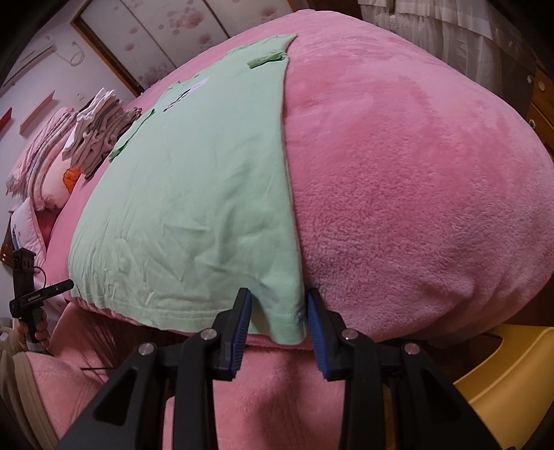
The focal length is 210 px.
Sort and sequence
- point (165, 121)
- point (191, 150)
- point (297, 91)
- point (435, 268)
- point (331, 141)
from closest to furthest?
point (435, 268), point (331, 141), point (297, 91), point (191, 150), point (165, 121)

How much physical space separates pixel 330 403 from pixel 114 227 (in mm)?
283

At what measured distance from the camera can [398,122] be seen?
9.5 centimetres

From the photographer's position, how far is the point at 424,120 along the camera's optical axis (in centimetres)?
8.7

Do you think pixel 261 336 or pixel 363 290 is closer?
pixel 363 290

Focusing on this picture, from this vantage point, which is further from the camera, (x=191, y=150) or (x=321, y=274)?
(x=191, y=150)

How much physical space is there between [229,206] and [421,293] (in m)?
0.118

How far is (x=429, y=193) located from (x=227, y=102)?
0.722 feet

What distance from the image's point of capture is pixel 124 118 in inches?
20.66

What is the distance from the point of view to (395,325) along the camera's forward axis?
9.7 cm

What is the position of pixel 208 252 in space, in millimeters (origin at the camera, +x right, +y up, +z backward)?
(-42, -8, -126)

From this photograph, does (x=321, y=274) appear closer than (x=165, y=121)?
Yes

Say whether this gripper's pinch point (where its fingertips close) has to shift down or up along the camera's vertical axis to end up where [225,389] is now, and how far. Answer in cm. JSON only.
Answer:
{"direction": "down", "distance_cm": 8.8}

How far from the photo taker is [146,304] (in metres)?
0.157

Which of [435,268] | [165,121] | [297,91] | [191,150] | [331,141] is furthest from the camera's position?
[165,121]

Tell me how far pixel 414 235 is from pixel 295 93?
0.473 ft

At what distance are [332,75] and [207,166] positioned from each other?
0.137 m

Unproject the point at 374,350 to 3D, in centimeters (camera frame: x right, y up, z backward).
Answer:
(3.6, -4.1, -6.5)

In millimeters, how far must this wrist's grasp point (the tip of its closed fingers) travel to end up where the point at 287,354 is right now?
49

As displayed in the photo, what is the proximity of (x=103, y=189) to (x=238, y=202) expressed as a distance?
0.365 meters

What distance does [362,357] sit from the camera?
6.2 cm

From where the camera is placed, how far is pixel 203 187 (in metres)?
0.143

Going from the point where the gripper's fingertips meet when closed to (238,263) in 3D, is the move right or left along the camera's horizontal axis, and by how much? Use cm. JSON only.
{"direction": "left", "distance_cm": 2.3}

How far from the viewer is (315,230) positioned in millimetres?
101

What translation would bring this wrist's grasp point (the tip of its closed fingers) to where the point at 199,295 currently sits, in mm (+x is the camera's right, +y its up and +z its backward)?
(-52, -1, -1)

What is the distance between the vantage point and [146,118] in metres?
0.409

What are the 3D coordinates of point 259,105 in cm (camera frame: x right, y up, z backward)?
(-1.5, 11.6, -15.8)
